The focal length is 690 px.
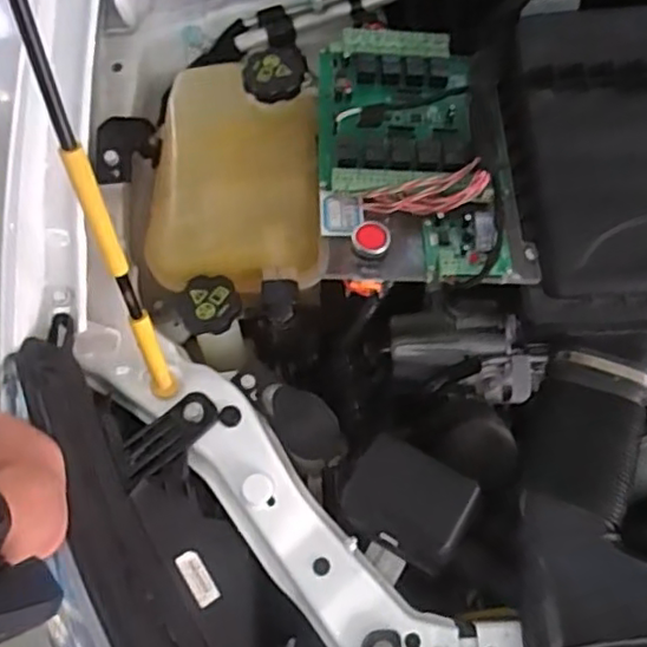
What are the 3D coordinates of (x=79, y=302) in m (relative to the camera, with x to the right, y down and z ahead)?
(-0.200, -0.017, 0.578)

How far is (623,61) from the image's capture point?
541 millimetres

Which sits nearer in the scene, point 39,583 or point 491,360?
point 39,583

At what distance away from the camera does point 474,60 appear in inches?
24.27

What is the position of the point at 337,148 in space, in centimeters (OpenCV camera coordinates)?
(1.1, -14.3, 56.0)

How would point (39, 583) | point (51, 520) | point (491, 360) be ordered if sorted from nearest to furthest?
point (39, 583)
point (51, 520)
point (491, 360)

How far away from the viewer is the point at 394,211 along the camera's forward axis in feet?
1.743

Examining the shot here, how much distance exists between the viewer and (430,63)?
0.591 meters

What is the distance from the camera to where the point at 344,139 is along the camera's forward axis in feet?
1.853

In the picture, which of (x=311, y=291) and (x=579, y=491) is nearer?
(x=579, y=491)

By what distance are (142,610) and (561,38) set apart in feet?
1.784

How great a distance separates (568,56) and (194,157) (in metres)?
0.324

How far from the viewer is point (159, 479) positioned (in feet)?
1.751

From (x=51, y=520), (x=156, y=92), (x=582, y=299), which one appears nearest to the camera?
(x=51, y=520)

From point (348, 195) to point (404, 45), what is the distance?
0.564 ft

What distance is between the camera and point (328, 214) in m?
0.544

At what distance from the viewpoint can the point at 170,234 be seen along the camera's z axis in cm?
58.5

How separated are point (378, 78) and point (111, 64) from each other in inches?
11.26

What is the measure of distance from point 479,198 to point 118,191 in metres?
0.331

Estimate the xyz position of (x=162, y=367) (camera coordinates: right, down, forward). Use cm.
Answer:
(-12.6, 3.5, 54.9)

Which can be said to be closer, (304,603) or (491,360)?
(304,603)

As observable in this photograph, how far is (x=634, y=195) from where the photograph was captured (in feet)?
1.686

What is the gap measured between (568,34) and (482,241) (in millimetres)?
196
